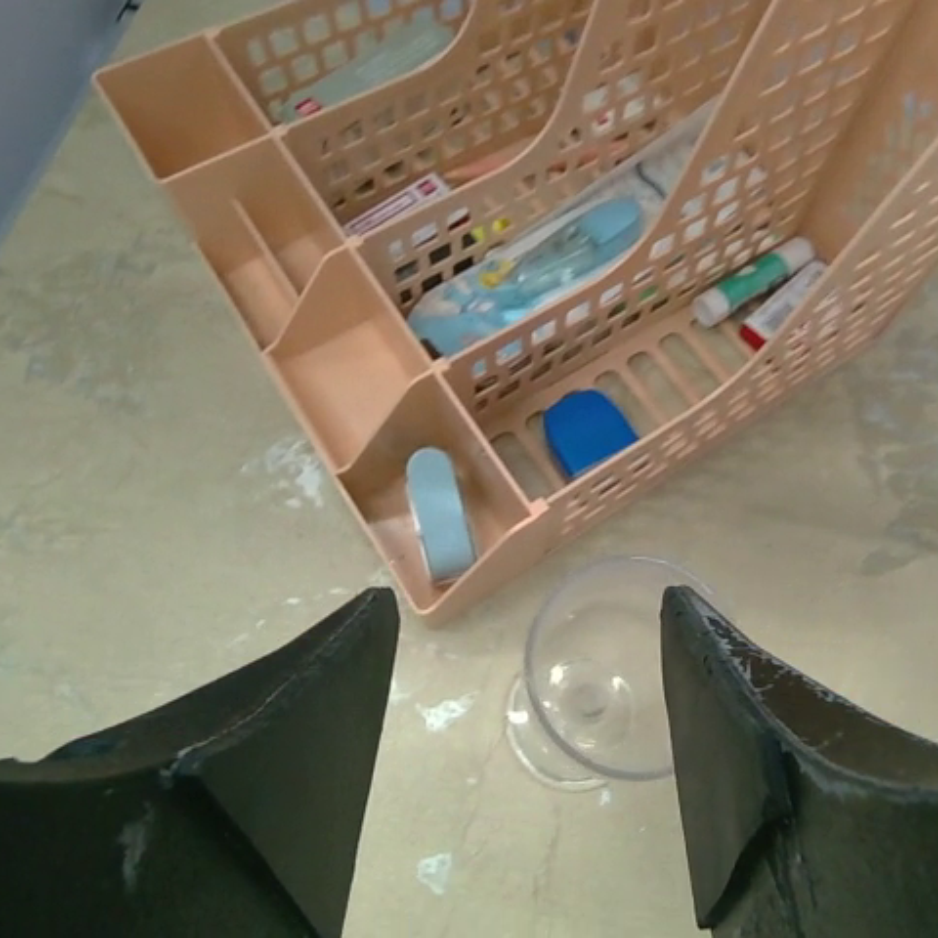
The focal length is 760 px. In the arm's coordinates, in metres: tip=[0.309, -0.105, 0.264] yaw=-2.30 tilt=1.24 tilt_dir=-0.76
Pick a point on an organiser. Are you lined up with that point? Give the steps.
Organiser: at (866, 122)
Spot straight below the gripper: (514, 722)
Error right in the image ≈ 0.169 m
Error up in the image ≈ 0.277 m
Image right, in the arm's axes = (cos(yaw), sin(yaw)) = (cos(-2.30), sin(-2.30)) = (-0.666, -0.746)
Image up, in the arm's axes = (-sin(yaw), cos(yaw)) = (0.746, -0.666)
Move = error right × image right + error up × image up = 0.169 × (-0.666, -0.746) + 0.277 × (0.746, -0.666) = (0.094, -0.311) m
Goal = tip + move = (0.309, -0.105) + (0.094, -0.311) = (0.403, -0.416) m
Distance to move = √(0.094² + (-0.311)²) = 0.325 m
Lined up (within 0.02 m)? 0.325 ≥ 0.02, so no
